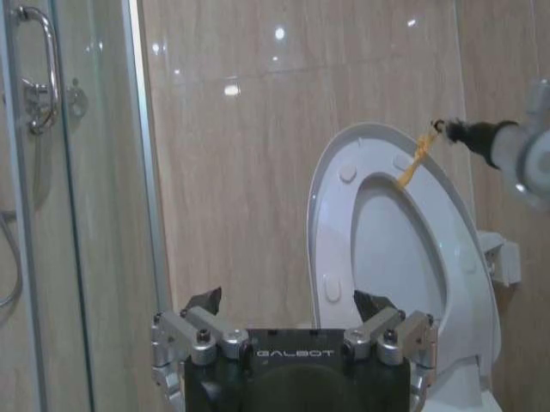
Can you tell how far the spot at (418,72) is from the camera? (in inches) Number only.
38.0
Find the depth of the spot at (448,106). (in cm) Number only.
97.3
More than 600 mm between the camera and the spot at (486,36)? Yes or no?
yes
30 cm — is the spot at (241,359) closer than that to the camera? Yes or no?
yes
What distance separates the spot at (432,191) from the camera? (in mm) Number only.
638
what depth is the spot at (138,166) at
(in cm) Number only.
83.7
